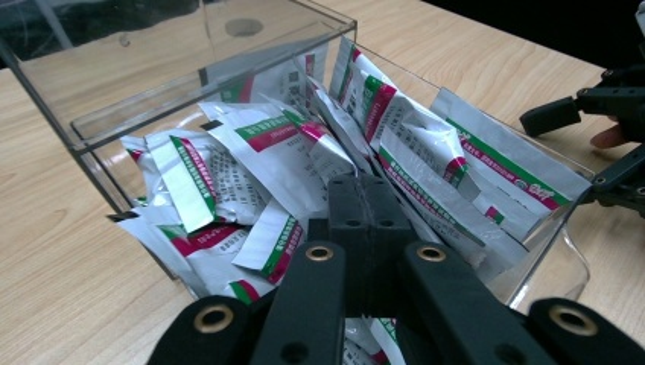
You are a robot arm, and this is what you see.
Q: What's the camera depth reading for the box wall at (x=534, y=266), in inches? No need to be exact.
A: The box wall at (x=534, y=266) sits about 4 in away.
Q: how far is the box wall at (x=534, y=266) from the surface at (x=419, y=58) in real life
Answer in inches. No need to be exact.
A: Just about 13 in.
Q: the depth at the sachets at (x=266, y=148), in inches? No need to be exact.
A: I'd estimate 5 in.
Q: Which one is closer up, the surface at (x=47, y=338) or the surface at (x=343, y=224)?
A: That's the surface at (x=343, y=224).
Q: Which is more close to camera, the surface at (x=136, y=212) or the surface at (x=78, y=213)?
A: Closer: the surface at (x=136, y=212)
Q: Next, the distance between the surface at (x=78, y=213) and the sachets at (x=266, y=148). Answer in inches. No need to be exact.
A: Around 7 in, point to point.
